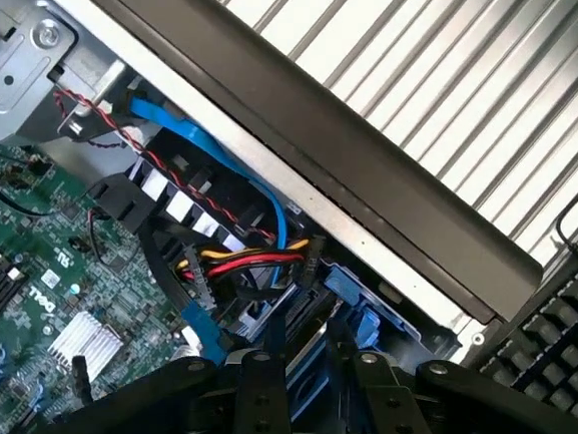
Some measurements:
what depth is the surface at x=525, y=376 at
I'd estimate 299 millimeters.
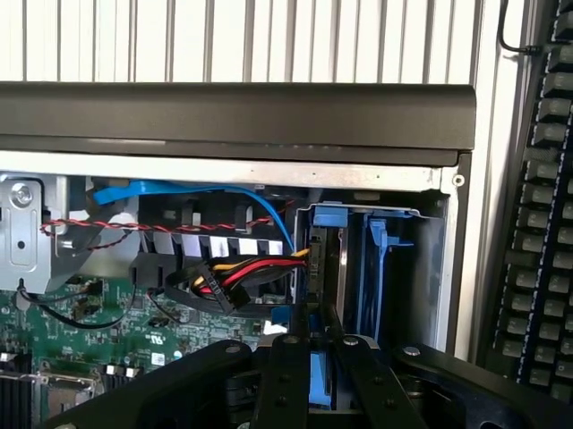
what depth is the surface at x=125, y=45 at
I'd estimate 351 millimeters.
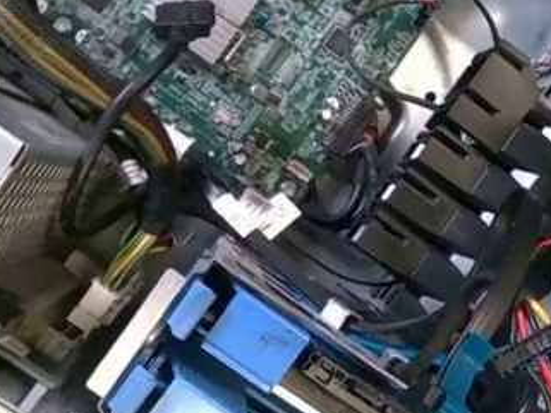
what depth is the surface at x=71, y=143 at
I'd estimate 270 millimeters.
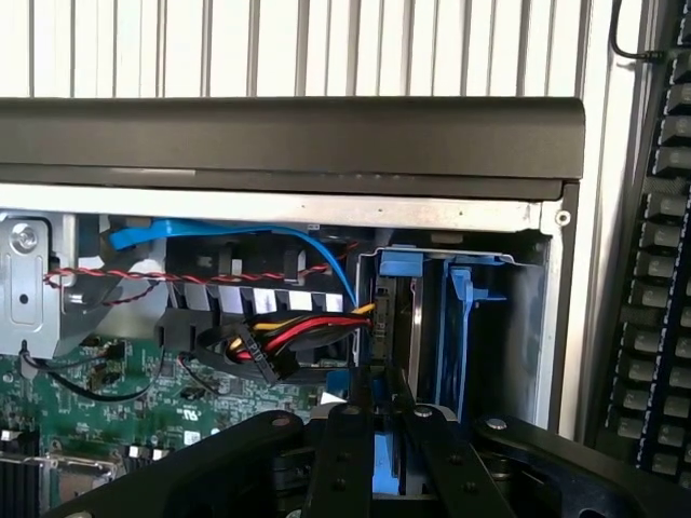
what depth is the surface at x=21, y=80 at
I'd estimate 369 millimeters.
